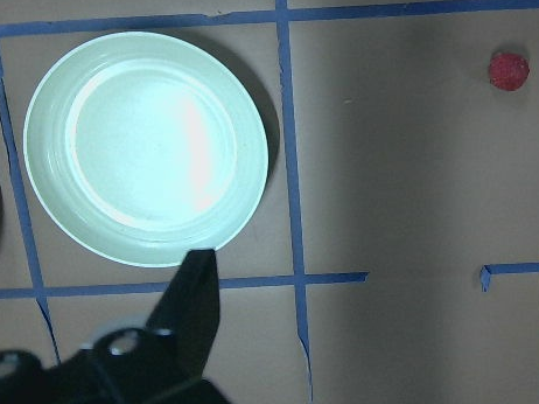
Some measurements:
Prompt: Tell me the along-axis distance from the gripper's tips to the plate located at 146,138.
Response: 30.0cm forward.

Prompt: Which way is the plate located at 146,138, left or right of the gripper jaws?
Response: Left, that's it.

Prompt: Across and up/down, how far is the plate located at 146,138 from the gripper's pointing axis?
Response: Shift 18.3cm left and 3.1cm down.

